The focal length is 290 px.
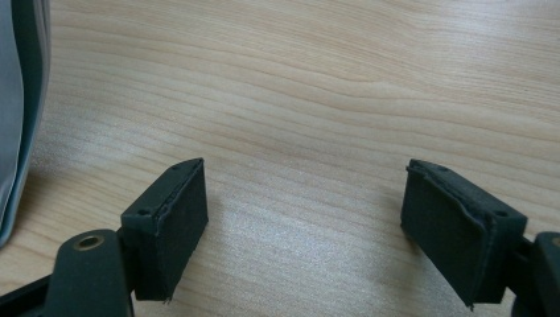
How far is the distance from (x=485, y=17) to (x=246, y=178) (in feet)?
0.53

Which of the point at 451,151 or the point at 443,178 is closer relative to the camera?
the point at 443,178

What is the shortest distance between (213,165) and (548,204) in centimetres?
12.8

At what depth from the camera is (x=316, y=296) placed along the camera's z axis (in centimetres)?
9.3

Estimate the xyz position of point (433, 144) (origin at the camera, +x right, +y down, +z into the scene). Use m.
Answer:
(0.065, -0.006, 0.120)

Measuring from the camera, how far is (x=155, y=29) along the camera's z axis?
0.505 ft

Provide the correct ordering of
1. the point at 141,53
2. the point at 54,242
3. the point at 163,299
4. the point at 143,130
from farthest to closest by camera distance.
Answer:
the point at 141,53
the point at 143,130
the point at 54,242
the point at 163,299

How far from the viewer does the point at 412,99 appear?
0.430 ft

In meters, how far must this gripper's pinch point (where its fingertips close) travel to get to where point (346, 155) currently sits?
0.02

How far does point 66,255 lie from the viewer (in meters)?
0.06

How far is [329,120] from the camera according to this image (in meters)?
0.13

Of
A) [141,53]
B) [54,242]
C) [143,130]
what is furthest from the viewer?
[141,53]

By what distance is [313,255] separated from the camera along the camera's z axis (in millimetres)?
99

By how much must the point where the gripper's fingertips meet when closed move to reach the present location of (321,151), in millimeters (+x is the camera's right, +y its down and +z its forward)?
(8, -9, 6)

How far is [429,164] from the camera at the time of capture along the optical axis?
8.4 centimetres

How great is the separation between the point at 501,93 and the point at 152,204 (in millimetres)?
154

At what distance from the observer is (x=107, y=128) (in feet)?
0.40

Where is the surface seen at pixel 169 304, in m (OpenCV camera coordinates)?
(-0.035, 0.047, 0.091)

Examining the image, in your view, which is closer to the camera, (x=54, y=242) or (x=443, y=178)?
(x=443, y=178)

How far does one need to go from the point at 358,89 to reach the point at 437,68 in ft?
0.14

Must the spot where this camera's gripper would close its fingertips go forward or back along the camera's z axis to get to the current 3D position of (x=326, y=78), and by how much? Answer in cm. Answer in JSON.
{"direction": "forward", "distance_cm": 2.5}

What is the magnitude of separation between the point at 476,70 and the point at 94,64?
0.19 metres

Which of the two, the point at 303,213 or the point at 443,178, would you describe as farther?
the point at 303,213

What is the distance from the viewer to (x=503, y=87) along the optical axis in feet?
0.44

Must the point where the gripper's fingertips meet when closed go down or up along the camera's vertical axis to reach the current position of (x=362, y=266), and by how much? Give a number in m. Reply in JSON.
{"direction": "down", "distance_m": 0.030}

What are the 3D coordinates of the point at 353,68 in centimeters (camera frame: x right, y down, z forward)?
(3.6, -4.4, 14.0)

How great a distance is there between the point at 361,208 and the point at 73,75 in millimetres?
146
